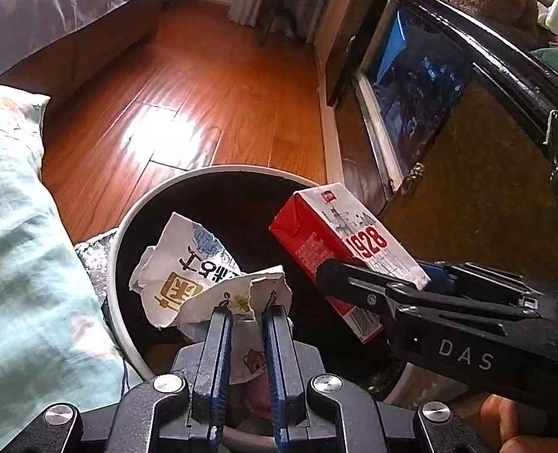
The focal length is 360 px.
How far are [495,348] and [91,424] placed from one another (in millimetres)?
115

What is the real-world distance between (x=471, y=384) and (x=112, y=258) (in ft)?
0.579

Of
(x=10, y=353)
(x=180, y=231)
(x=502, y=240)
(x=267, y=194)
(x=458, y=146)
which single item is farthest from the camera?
(x=458, y=146)

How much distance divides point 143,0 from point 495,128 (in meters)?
1.321

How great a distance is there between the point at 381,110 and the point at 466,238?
534 mm

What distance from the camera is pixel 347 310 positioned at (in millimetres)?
176

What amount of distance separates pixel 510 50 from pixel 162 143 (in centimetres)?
90.2

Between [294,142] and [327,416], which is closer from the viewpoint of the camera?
[327,416]

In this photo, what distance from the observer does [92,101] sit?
100.3 cm

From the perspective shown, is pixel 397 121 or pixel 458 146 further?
pixel 397 121

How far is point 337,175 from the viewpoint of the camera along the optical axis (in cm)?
97.0

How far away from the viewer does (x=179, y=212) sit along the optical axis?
0.245m

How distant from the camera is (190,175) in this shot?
242mm

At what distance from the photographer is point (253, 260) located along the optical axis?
309mm

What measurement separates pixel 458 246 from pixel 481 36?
0.288 meters

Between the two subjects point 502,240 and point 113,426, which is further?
point 502,240

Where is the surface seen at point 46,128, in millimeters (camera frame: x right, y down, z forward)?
(-669, -290, 853)

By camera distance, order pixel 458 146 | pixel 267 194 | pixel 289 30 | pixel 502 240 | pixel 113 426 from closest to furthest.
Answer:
pixel 113 426 < pixel 267 194 < pixel 502 240 < pixel 458 146 < pixel 289 30

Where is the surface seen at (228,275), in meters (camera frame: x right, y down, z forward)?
(-0.022, 0.022, 0.155)

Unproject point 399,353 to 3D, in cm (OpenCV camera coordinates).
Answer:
(4.3, 4.4, 11.6)

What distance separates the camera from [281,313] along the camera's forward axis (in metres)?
0.113

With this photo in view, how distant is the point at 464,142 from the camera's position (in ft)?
1.333

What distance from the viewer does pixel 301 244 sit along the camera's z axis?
18.9 centimetres
